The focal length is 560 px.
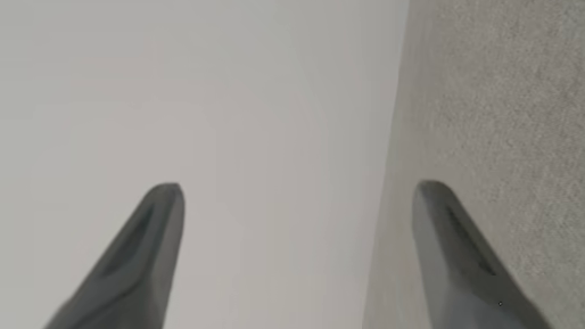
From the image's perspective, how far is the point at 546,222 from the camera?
22.1 cm

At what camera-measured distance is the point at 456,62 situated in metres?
0.301

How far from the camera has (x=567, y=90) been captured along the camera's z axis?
0.201 m

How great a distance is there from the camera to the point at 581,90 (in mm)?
193

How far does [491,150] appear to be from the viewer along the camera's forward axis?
26.4cm

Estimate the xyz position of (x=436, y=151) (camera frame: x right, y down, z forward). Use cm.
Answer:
(8.5, -0.8, 33.8)

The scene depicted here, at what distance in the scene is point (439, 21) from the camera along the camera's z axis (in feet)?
1.076

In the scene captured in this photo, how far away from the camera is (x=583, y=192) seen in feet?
0.650

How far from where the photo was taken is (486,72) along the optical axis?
0.262m

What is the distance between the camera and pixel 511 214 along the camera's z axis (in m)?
0.247
